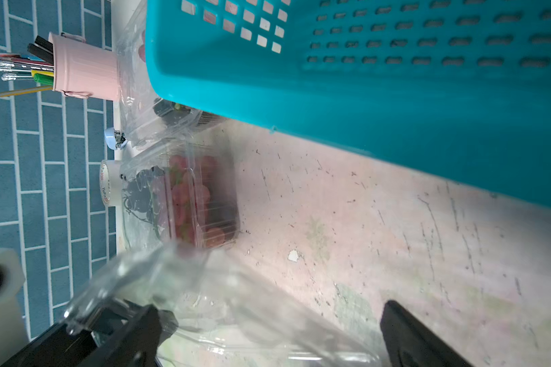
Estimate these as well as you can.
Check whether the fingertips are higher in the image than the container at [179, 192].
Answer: No.
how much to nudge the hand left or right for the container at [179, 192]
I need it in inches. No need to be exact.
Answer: Best guess: 3 inches to the left.
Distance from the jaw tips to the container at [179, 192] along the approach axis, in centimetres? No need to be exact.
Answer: I'd say 13 centimetres.
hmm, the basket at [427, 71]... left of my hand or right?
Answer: For the basket at [427, 71], it's right.
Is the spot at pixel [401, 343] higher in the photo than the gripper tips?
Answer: No.
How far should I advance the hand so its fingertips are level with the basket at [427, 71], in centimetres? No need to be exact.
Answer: 8 centimetres more.
